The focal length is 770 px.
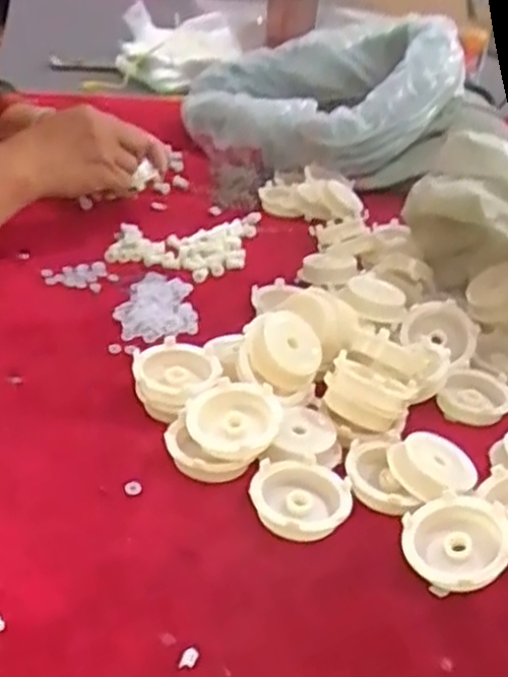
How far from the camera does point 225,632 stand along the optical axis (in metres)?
0.375

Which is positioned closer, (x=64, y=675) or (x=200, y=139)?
(x=64, y=675)

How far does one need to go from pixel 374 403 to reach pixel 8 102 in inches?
24.87

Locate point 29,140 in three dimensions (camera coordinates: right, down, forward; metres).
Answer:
(-0.183, -0.162, 0.640)

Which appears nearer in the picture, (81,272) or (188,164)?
(81,272)

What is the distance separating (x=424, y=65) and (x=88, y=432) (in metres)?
0.681

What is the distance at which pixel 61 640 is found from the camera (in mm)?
363

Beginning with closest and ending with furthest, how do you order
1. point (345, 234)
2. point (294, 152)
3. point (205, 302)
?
point (205, 302)
point (345, 234)
point (294, 152)

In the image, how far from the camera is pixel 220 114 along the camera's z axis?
96.6 centimetres

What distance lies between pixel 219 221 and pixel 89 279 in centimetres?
19.3

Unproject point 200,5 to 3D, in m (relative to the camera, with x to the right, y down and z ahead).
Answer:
(-0.110, -0.689, 1.630)

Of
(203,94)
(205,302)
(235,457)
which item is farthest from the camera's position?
(203,94)

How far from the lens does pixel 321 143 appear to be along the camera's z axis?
892 millimetres

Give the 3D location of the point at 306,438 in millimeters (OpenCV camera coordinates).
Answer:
(33, 64, 489)

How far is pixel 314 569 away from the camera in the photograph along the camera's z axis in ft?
1.375

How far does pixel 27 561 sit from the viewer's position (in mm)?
396

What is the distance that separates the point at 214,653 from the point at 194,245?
45.3cm

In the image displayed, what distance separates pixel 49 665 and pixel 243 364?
0.767ft

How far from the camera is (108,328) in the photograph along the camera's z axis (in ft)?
1.991

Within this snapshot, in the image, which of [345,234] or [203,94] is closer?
[345,234]

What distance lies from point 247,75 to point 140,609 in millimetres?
823

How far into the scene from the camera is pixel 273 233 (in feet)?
2.658

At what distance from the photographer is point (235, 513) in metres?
0.450
